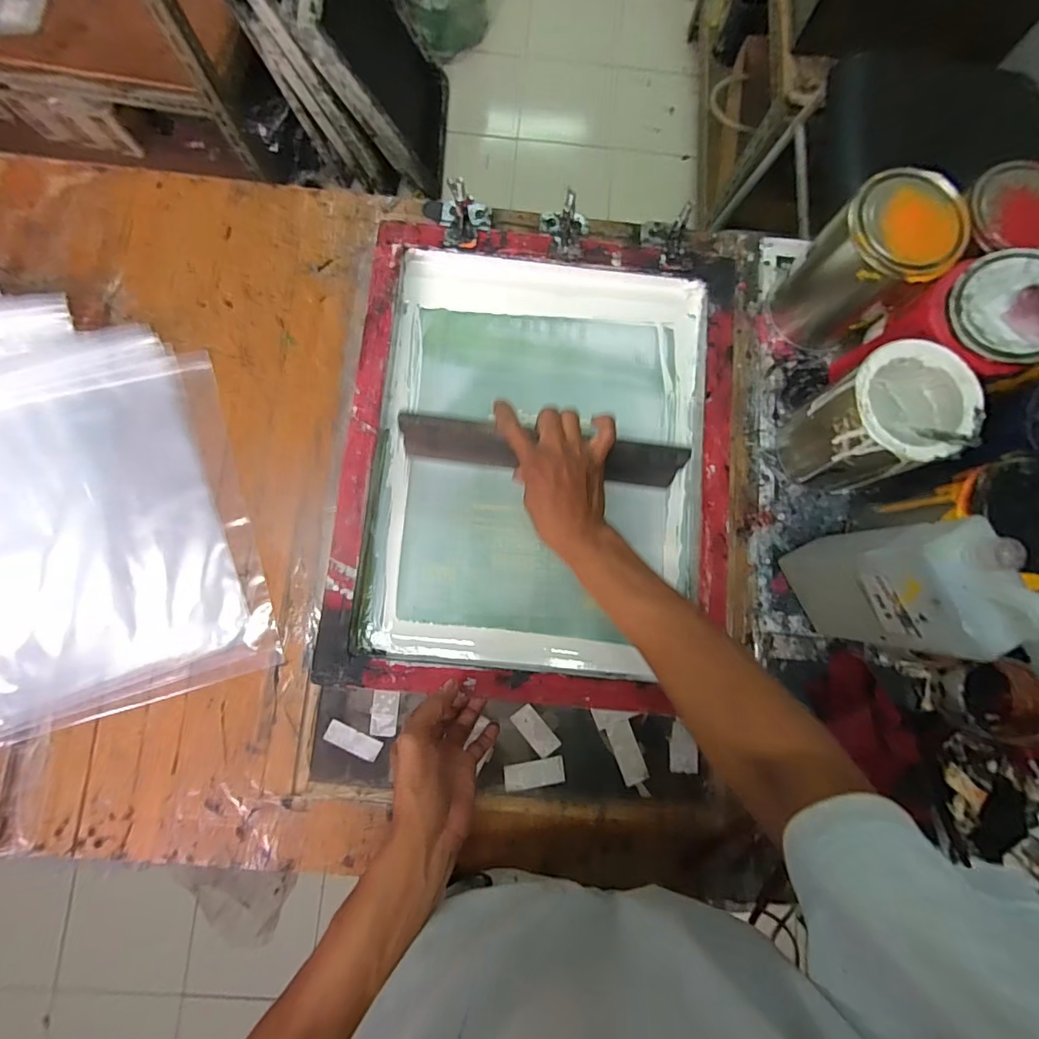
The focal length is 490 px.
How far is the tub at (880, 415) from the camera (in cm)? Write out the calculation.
Edge pixels: (777, 450), (980, 383)
Physical size ≈ 21.8 cm
Size in the image = sqrt((980 - 777)^2 + (450 - 383)^2) = 214 px
Distance = focal length * physical size / size in the image = 490 * 21.8 / 214 = 49.9 cm
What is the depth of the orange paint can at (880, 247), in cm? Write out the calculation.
Edge pixels: (763, 315), (960, 190)
Physical size ≈ 24.7 cm
Size in the image = sqrt((960 - 763)^2 + (315 - 190)^2) = 233 px
Distance = focal length * physical size / size in the image = 490 * 24.7 / 233 = 51.9 cm
